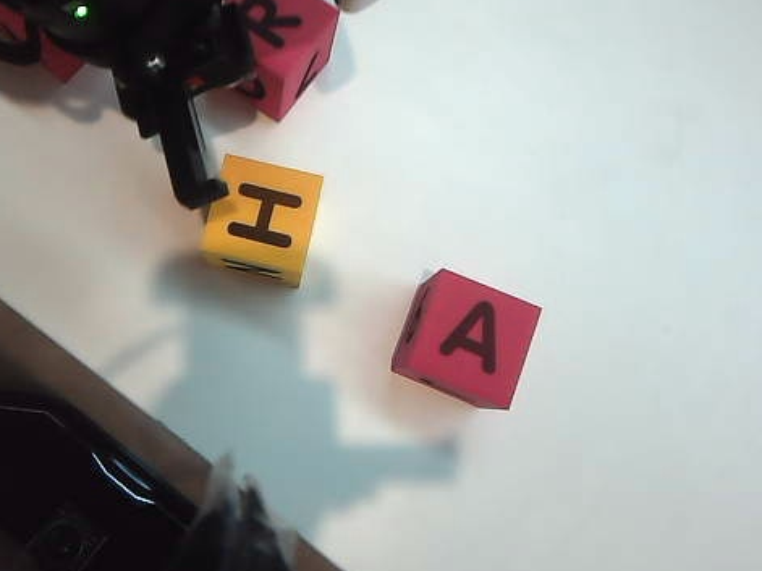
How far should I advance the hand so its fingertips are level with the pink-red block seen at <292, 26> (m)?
0.308m.
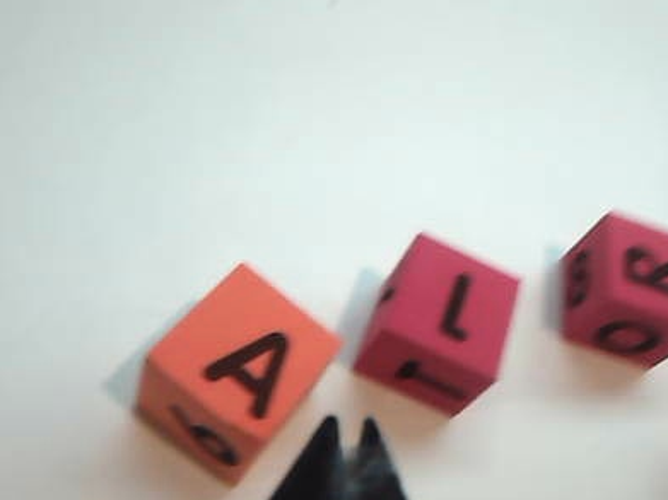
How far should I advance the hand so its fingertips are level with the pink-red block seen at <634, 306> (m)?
0.208m.
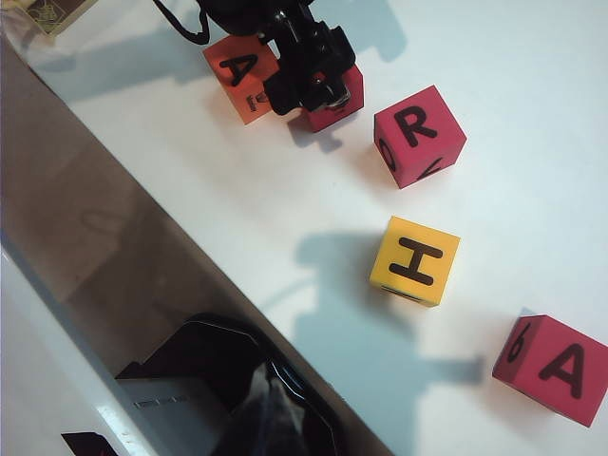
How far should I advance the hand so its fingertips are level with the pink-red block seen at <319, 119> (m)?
0.302m.
